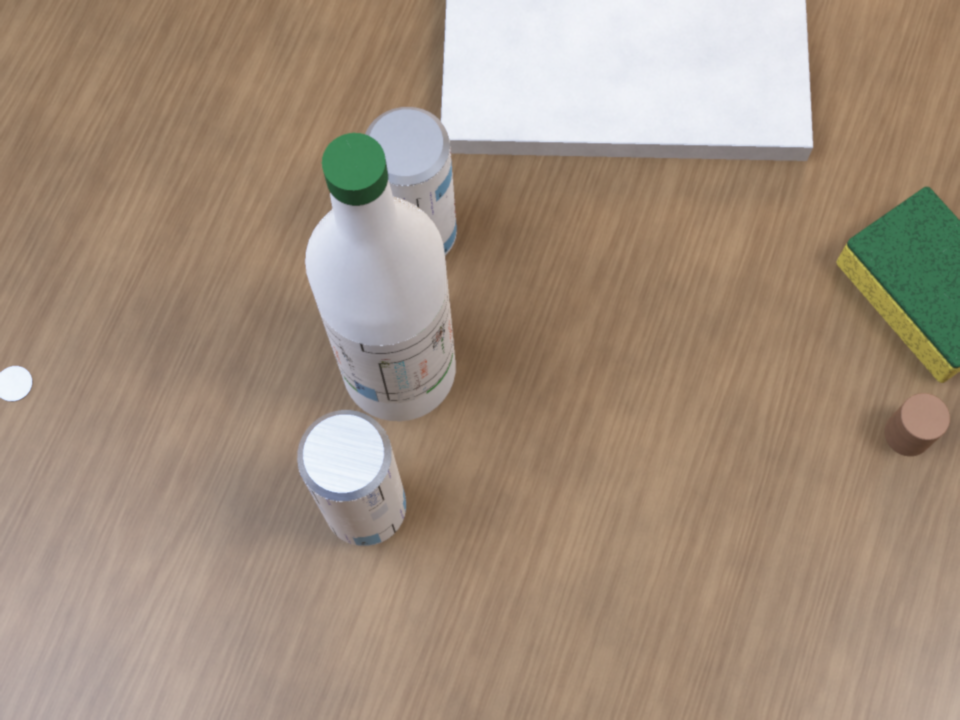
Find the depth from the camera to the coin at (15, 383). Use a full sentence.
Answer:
The z-distance from the camera to the coin at (15, 383) is 36.9 inches.
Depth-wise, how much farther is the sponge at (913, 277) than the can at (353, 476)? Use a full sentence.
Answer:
The sponge at (913, 277) is farther from the camera than the can at (353, 476) by 5.4 inches.
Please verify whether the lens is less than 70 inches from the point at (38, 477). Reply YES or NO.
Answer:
YES
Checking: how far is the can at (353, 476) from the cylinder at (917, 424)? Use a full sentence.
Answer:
Taking depth into account, the can at (353, 476) and the cylinder at (917, 424) are 14.2 inches apart.
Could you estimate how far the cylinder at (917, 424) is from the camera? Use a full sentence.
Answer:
The distance from the camera to the cylinder at (917, 424) is 34.6 inches.
